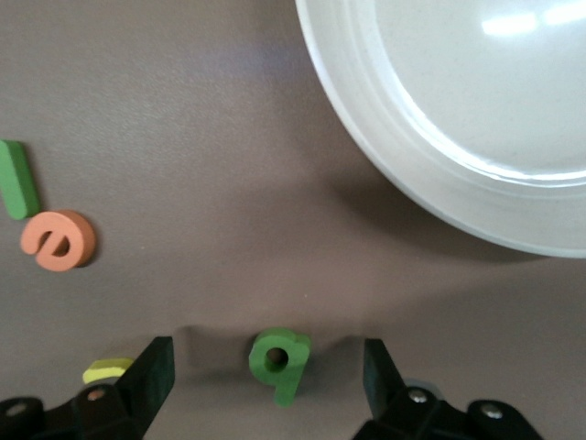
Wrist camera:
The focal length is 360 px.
Ranking point <469, 307> and the beige plate @ <366, 138> by depth, the farther comes out as point <469, 307>.
Ranking point <476, 96> and point <86, 347> by depth, the farther comes out as point <86, 347>.
Ranking point <237, 92> and point <364, 424> by depth, the farther comes out as point <237, 92>.
distance from the beige plate @ <366, 138> to point <279, 214> is roughly 5 cm
By my estimate, point <279, 214> is 15 cm from the camera.
By my estimate, point <514, 132> is 13 cm from the camera.
